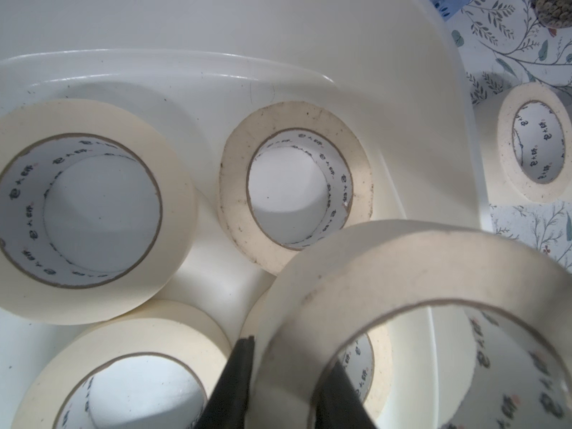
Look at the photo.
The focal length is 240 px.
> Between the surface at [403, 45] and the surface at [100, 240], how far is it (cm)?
23.9 cm
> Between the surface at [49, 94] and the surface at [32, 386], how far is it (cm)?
16.6 cm
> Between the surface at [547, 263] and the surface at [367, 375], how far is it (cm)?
14.8 cm
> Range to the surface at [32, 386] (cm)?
12.3 cm
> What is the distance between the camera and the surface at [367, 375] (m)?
0.184 m
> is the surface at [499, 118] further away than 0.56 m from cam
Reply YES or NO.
NO
